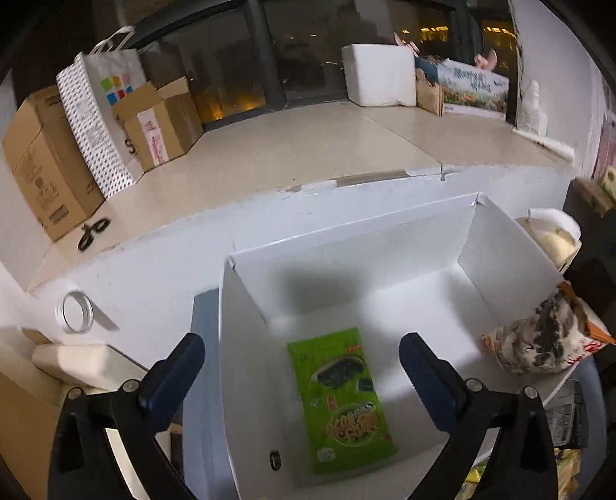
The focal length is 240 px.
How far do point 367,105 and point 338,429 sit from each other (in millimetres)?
647

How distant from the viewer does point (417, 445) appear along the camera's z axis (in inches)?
6.09

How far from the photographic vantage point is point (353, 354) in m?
0.226

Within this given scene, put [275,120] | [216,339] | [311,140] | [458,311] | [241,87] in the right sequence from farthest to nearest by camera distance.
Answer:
1. [241,87]
2. [275,120]
3. [311,140]
4. [216,339]
5. [458,311]

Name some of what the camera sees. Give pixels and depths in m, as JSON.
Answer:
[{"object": "beige ledge", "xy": [289, 154], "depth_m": 0.318}, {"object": "flat green foil snack packet", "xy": [341, 400], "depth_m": 0.196}, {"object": "open white cardboard box", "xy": [385, 239], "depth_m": 0.222}]

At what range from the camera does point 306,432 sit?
18.5 centimetres

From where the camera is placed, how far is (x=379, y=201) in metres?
0.263

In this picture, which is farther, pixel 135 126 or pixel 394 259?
pixel 135 126

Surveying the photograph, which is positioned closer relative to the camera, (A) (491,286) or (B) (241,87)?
(A) (491,286)

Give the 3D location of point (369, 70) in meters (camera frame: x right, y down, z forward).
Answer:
(0.158, -0.471, 0.409)

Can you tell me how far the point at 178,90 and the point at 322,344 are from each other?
0.754 meters

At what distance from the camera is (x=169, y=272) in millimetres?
299

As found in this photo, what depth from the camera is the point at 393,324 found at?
0.250m

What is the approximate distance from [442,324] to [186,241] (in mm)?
324

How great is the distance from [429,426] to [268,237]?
275 millimetres

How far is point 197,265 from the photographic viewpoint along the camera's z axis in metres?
0.298

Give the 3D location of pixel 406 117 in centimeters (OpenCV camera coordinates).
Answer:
(22.0, -31.9, 40.0)

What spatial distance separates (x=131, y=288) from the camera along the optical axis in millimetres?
311
